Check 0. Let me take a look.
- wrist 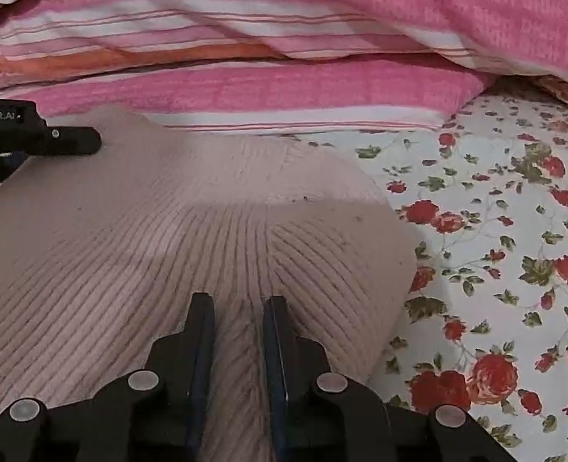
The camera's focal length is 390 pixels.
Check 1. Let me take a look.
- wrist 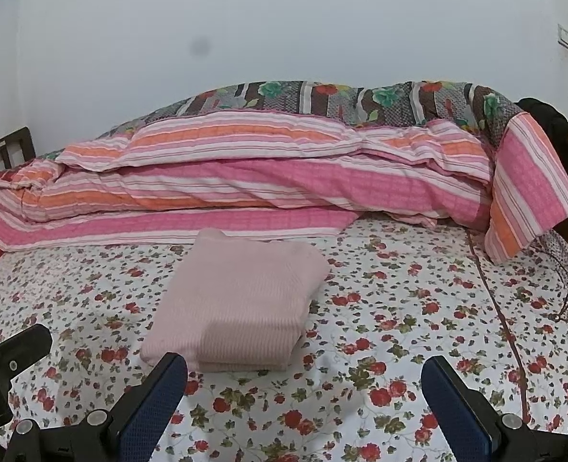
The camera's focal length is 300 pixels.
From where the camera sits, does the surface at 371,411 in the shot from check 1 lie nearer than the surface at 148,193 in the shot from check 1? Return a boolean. true
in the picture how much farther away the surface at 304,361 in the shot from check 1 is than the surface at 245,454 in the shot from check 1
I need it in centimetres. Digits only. 8.0
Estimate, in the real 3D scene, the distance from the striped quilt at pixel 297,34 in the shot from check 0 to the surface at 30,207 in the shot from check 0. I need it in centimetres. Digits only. 23.5
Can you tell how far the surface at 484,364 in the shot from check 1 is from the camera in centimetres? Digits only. 26.5
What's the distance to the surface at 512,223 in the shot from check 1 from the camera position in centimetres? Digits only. 41.6
